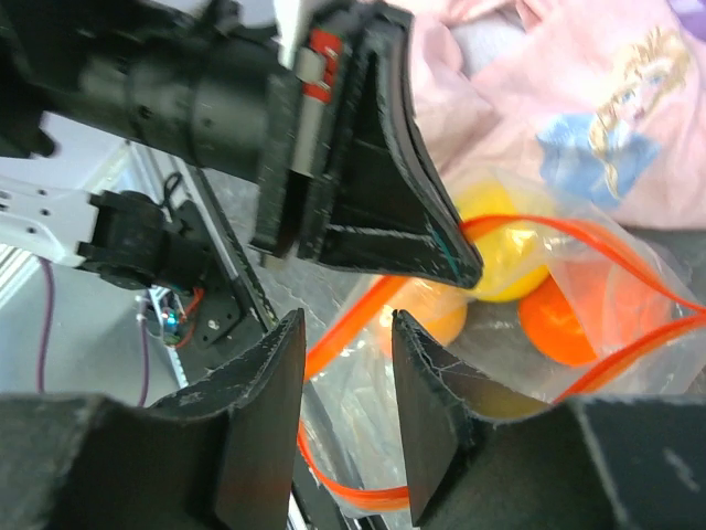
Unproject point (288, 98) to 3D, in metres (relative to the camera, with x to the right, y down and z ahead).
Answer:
(-0.020, -0.052, 0.134)

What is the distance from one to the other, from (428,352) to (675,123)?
11.42 inches

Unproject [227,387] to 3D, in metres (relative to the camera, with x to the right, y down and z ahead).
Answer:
(-0.024, 0.023, 0.083)

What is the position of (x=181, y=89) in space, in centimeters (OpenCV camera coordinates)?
(-6.2, -6.4, 15.4)

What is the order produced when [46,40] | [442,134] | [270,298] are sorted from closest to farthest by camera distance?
[46,40]
[442,134]
[270,298]

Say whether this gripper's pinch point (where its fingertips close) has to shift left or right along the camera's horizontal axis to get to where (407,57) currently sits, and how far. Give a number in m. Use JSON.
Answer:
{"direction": "right", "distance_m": 0.022}

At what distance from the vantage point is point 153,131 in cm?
16.6

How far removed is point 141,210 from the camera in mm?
416

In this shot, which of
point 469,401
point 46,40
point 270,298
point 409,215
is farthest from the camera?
point 270,298

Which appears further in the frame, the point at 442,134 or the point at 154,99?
the point at 442,134

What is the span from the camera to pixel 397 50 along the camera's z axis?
13.9 cm

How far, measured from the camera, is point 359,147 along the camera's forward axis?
0.159 m

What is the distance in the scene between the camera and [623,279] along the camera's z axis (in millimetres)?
267

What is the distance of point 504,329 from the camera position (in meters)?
0.343

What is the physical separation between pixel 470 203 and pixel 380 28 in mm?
160

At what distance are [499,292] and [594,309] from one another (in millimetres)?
57

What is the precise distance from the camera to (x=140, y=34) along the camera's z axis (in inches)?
6.01

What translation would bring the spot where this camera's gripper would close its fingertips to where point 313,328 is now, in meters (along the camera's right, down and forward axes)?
(-0.037, 0.045, 0.278)

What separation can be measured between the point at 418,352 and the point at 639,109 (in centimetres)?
29.8

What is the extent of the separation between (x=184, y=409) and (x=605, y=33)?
0.400 m

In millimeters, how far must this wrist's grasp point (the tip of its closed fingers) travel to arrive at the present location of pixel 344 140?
61

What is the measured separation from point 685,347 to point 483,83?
267 mm

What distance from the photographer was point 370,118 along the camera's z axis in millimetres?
150

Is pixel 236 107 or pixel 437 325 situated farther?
pixel 437 325

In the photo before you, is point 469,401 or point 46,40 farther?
point 46,40

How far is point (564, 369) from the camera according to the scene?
315 millimetres

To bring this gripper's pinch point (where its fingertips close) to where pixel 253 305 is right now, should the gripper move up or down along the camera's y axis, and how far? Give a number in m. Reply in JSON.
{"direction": "down", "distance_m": 0.026}
